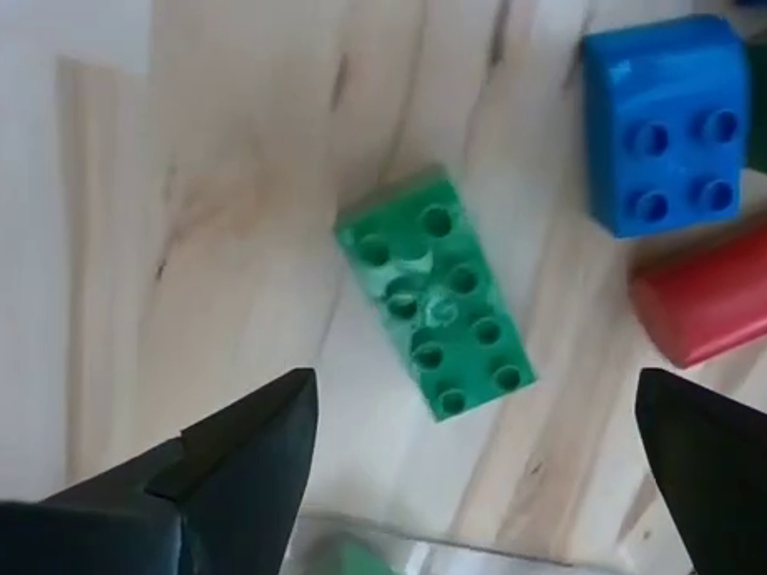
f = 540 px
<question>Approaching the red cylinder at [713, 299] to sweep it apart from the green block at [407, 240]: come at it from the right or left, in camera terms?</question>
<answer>Left</answer>
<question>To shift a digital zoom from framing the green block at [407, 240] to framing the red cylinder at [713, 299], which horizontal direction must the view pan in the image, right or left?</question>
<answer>Right</answer>
